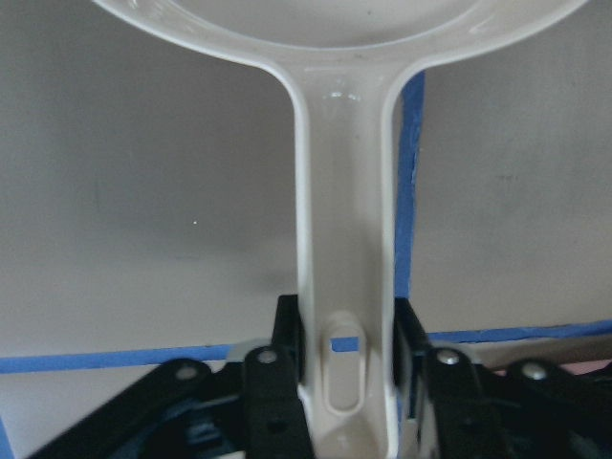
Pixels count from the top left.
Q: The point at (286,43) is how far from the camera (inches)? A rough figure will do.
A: 6 in
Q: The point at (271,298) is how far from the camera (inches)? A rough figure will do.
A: 9 in
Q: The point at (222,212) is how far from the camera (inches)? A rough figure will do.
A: 8 in
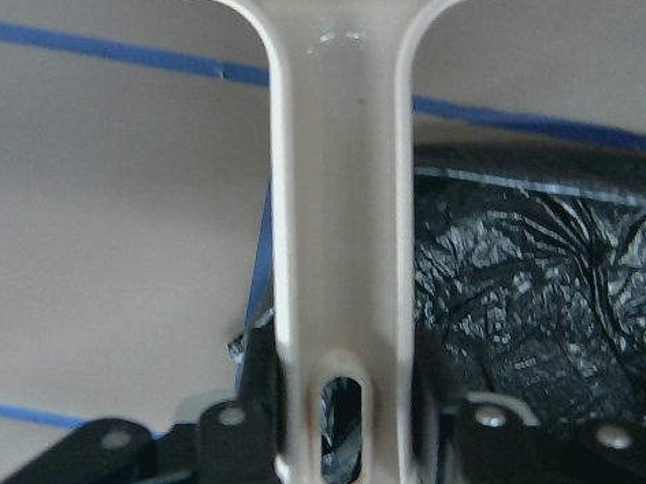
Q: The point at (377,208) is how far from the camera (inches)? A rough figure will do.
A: 6 in
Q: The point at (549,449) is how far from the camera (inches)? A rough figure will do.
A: 4 in
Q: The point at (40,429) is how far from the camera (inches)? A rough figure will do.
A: 15 in
